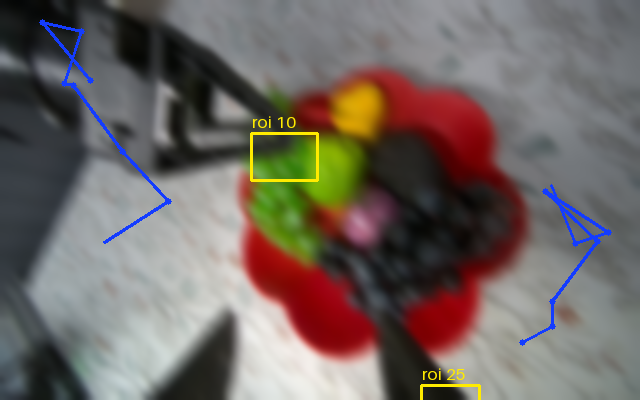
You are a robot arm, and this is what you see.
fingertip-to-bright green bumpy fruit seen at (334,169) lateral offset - Right by 2.5 centimetres
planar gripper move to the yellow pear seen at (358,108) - Right by 4.9 centimetres, up by 6.1 centimetres
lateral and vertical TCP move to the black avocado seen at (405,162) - Right by 8.7 centimetres, up by 2.2 centimetres
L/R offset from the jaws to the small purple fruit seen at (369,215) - Right by 5.5 centimetres
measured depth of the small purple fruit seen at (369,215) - 19.8 centimetres
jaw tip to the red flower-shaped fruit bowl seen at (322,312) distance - 14.0 centimetres
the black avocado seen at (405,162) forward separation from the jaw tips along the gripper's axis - 12.7 centimetres
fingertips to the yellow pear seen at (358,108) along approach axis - 16.0 centimetres
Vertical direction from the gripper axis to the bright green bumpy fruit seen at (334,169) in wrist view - Up
